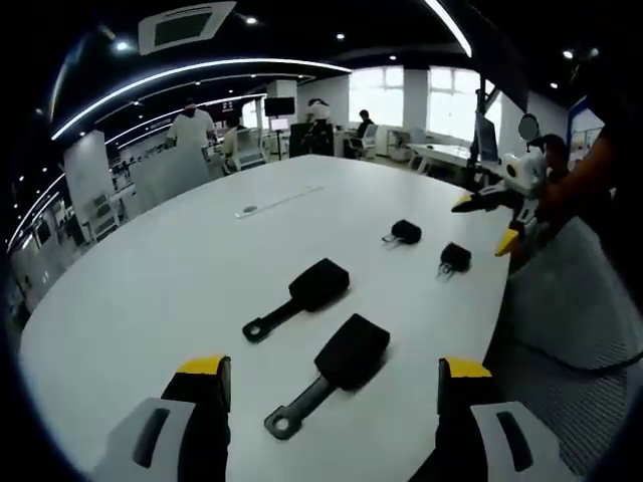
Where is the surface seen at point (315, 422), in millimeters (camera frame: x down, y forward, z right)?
(160, 158, -14)

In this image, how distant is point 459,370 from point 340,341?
140 mm

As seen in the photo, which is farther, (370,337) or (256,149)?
(256,149)

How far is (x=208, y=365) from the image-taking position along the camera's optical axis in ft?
0.260

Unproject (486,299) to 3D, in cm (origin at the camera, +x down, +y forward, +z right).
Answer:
(7.0, 26.4, 24.6)

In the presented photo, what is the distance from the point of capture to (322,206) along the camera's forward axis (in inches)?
20.44

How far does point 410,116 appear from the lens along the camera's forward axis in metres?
3.793

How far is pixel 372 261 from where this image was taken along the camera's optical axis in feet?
1.132

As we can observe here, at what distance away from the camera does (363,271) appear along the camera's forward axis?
1.072 ft

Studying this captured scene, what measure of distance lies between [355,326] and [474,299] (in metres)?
0.202

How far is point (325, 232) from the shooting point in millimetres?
421

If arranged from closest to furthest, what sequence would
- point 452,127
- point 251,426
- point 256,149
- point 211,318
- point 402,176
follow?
1. point 251,426
2. point 211,318
3. point 402,176
4. point 256,149
5. point 452,127

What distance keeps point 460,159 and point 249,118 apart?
6.231m

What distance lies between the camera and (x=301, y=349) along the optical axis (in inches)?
8.81

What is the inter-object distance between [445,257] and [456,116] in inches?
185.65

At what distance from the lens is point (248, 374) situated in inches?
7.72

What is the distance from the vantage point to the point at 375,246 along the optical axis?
0.379 m

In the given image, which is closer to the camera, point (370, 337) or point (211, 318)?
point (370, 337)

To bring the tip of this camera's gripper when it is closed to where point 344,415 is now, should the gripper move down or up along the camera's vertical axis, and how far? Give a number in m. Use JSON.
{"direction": "down", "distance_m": 0.096}

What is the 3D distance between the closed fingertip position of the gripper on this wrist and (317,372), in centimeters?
11.0

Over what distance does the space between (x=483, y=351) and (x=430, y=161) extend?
2.411 m

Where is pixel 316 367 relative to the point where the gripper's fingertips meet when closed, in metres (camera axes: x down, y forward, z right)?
(0.060, 0.087, -0.018)

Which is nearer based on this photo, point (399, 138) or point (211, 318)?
point (211, 318)

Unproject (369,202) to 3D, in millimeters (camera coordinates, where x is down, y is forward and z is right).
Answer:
(-139, 542, 103)

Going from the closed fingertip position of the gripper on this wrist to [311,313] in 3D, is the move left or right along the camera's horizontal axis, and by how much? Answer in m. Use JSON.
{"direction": "left", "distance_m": 0.027}

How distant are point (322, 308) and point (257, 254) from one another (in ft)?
0.551

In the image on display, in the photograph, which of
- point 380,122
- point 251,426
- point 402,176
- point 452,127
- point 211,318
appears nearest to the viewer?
point 251,426
